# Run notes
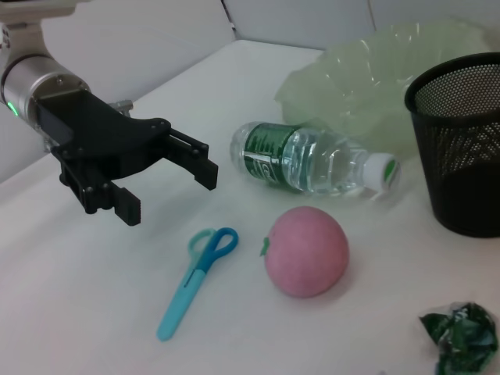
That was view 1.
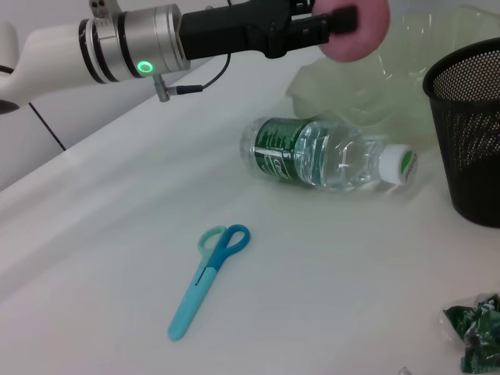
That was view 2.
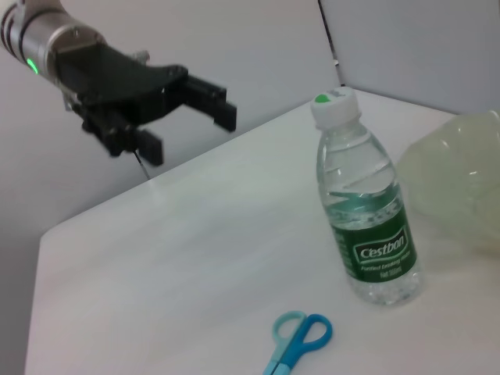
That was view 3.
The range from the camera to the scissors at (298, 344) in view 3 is 38 centimetres.
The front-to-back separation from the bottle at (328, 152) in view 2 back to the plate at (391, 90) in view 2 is 13 centimetres.
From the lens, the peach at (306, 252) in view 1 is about 33 centimetres away.
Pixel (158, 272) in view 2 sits 45 centimetres from the camera.
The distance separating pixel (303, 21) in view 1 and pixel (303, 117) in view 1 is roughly 29 centimetres.
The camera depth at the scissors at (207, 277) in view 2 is 40 centimetres.
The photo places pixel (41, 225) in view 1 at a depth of 62 centimetres.
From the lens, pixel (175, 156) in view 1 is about 41 centimetres away.
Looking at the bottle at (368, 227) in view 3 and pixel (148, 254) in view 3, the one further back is pixel (148, 254) in view 3.
